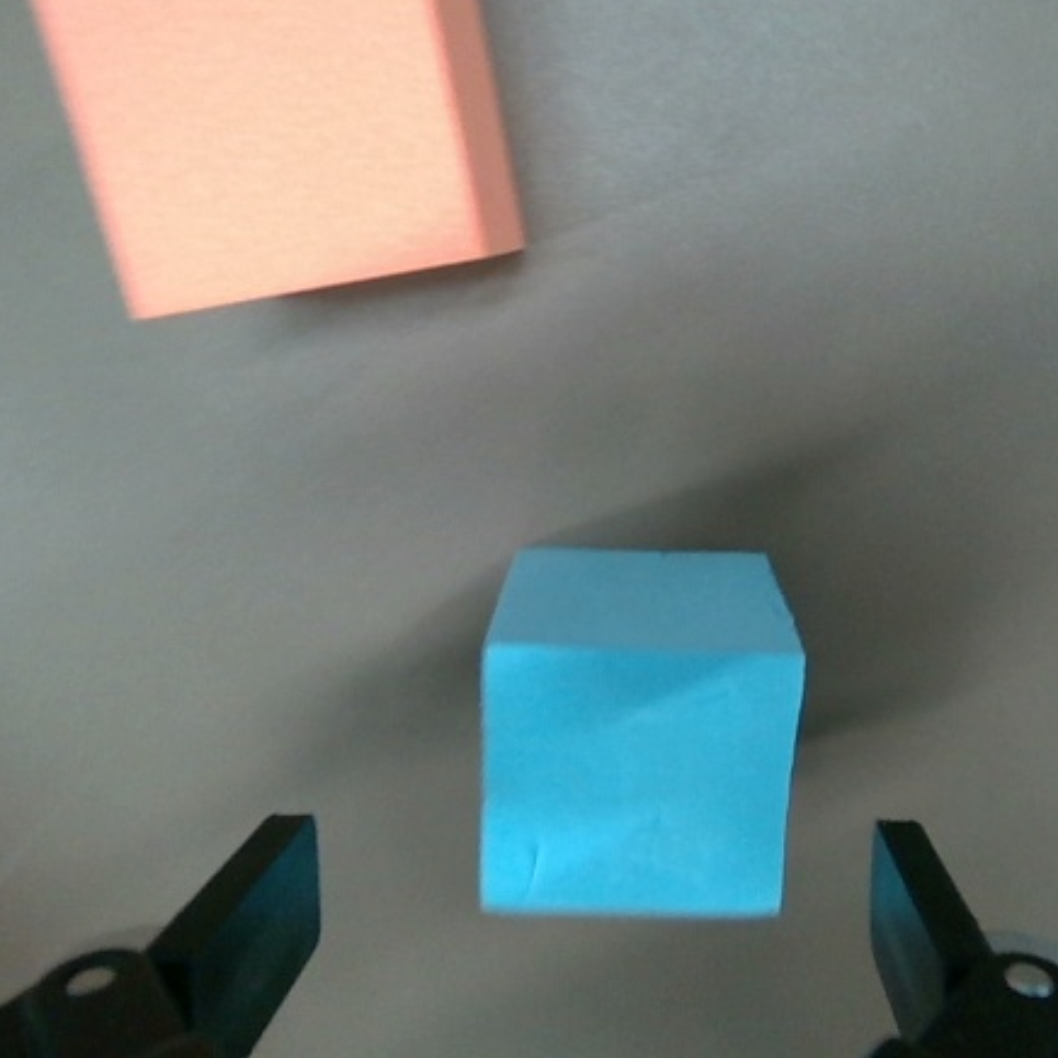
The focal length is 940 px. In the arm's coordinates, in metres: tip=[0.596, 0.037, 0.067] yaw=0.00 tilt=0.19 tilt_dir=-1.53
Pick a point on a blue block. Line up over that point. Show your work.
Blue block: at (644, 731)
Spot straight below the gripper: (603, 783)
Error right in the image ≈ 0.008 m
Error up in the image ≈ 0.011 m
Image right, in the arm's axes = (cos(yaw), sin(yaw)) = (cos(0.00), sin(0.00)) = (1.000, 0.000)
Image up, in the arm's axes = (-sin(yaw), cos(yaw)) = (0.000, 1.000)
Move = error right × image right + error up × image up = 0.008 × (1.000, 0.000) + 0.011 × (0.000, 1.000) = (0.008, 0.011) m
New position = tip + move = (0.596, 0.037) + (0.008, 0.011) = (0.604, 0.048) m
Distance to move = √(0.008² + 0.011²) = 0.014 m
Lined up before moving (within 0.02 m)? 0.014 < 0.02, so yes
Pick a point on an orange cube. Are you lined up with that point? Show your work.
Orange cube: at (263, 93)
Spot straight below the gripper: (603, 783)
Error right in the image ≈ -0.048 m
Error up in the image ≈ 0.125 m
Image right, in the arm's axes = (cos(yaw), sin(yaw)) = (cos(0.00), sin(0.00)) = (1.000, 0.000)
Image up, in the arm's axes = (-sin(yaw), cos(yaw)) = (0.000, 1.000)
Move = error right × image right + error up × image up = -0.048 × (1.000, 0.000) + 0.125 × (0.000, 1.000) = (-0.048, 0.125) m
New position = tip + move = (0.596, 0.037) + (-0.048, 0.125) = (0.548, 0.162) m
Distance to move = √((-0.048)² + 0.125²) = 0.134 m
Lined up (within 0.02 m)? 0.134 ≥ 0.02, so no
